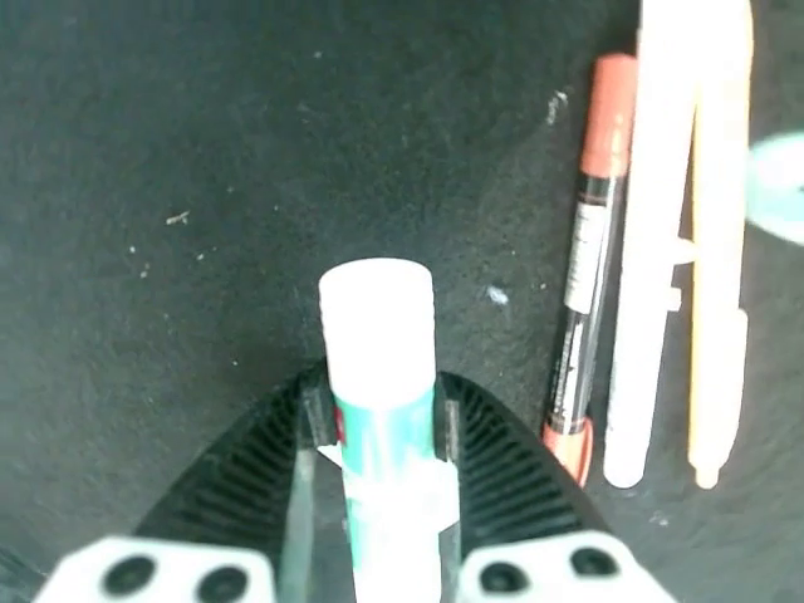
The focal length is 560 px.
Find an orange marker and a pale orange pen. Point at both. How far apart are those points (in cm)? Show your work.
Orange marker: at (586, 270), depth ≈ 15.2 cm
Pale orange pen: at (719, 250), depth ≈ 14.7 cm
Offset across the image ≈ 3.3 cm
Depth offset = 15.2 − 14.7 = 0.5 cm
Total distance = √(offset across the image² + depth offset²) = √(3.3² + 0.5²) = 3.3 cm
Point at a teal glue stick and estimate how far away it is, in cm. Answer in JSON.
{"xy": [373, 359], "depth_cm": 11.7}
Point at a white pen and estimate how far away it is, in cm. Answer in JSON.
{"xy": [653, 238], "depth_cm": 14.6}
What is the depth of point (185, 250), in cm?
15.8
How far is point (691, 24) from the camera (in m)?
0.12
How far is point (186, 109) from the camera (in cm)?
14.2
